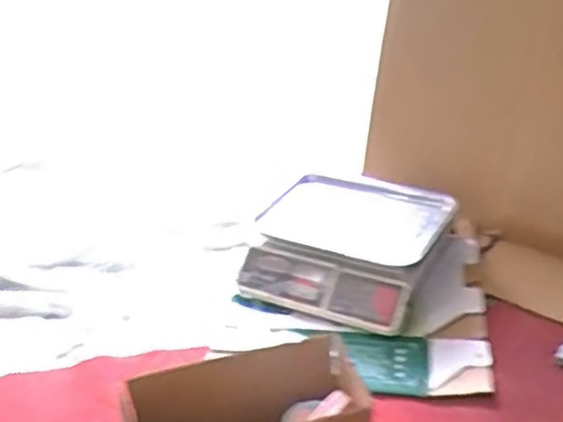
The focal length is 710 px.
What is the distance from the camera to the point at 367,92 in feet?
5.27

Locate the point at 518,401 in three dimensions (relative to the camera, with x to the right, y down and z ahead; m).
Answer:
(0.354, 0.286, 1.074)

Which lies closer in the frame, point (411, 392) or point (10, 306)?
point (411, 392)

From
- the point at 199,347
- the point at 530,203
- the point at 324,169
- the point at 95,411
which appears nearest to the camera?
the point at 95,411

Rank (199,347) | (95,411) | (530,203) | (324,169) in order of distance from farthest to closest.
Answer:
(324,169)
(530,203)
(199,347)
(95,411)

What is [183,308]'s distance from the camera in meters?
1.34

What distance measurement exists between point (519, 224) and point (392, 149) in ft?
1.14

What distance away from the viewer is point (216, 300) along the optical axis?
1.38 metres

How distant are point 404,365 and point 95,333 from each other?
56.3cm

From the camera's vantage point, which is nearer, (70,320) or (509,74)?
(70,320)

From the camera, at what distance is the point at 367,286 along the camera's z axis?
1254 millimetres

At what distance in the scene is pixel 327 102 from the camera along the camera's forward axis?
1536mm

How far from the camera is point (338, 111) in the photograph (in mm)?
1566

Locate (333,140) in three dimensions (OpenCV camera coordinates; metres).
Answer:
(0.117, -0.159, 1.597)

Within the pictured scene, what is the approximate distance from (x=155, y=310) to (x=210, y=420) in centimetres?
47.4

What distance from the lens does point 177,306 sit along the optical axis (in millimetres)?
1345

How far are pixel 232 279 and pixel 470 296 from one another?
45.2 cm

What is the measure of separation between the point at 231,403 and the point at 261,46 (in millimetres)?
634

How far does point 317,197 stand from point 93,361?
1.814ft

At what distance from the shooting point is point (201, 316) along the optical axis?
52.52 inches

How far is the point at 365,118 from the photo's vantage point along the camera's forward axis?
162.3 cm

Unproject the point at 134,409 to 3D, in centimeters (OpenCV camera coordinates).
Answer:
(-17.9, 24.3, 85.7)

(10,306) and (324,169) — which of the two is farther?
(324,169)
